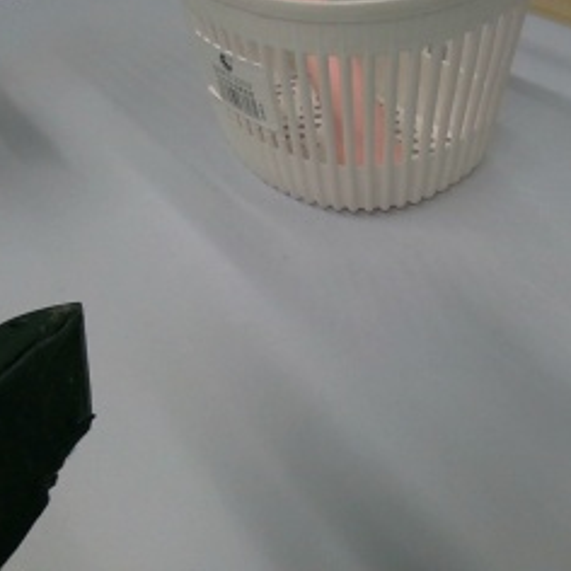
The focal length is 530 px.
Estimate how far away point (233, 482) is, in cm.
18.0
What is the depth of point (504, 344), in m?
0.20
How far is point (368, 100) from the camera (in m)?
0.19
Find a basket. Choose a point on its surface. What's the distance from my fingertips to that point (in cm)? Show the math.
Where the fingertips would meet: pixel (333, 311), depth ≈ 11.2 cm
Basket: pixel (359, 73), depth ≈ 19.1 cm
Forward = object depth - fingertip depth = 19.1 - 11.2 = 7.9 cm
Right of the fingertips ≈ 1.6 cm
Down from the fingertips ≈ -8.2 cm
Straight-line distance = √(forward² + right² + down²) = √(7.9² + 1.6² + (-8.2)²) = 11.5 cm
